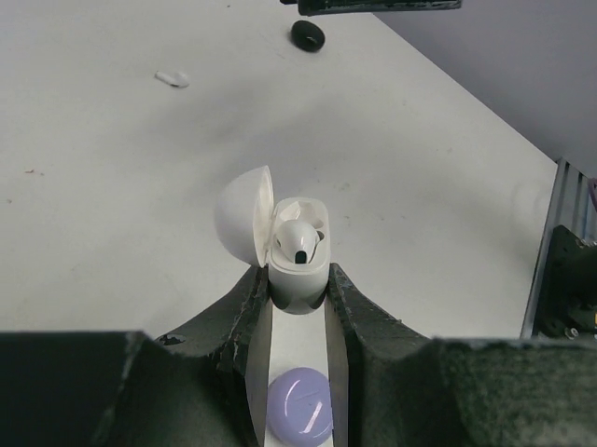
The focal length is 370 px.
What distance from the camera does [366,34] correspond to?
1.952 ft

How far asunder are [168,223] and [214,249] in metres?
0.040

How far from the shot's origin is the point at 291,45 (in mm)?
492

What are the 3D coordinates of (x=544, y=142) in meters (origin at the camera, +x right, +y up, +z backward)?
(0.441, 0.153, -0.651)

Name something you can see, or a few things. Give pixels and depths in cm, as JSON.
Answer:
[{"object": "open white charging case", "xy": [298, 288], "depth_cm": 11.5}]

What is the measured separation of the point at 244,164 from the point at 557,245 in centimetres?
42.3

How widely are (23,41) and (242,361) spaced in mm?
392

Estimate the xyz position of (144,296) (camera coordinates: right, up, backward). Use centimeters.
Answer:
(-10.6, -4.8, -25.0)

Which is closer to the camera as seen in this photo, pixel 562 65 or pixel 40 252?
pixel 40 252

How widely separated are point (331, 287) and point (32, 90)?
32.4 centimetres

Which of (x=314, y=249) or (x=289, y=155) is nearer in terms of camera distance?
(x=314, y=249)

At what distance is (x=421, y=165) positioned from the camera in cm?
46.1

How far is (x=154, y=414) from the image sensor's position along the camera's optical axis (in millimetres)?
41

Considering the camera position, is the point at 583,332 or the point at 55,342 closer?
the point at 55,342

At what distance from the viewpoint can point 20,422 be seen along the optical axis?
3.0cm

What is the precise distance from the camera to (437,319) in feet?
1.120

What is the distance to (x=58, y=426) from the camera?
0.029 m

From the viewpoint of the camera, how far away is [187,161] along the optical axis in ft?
1.063
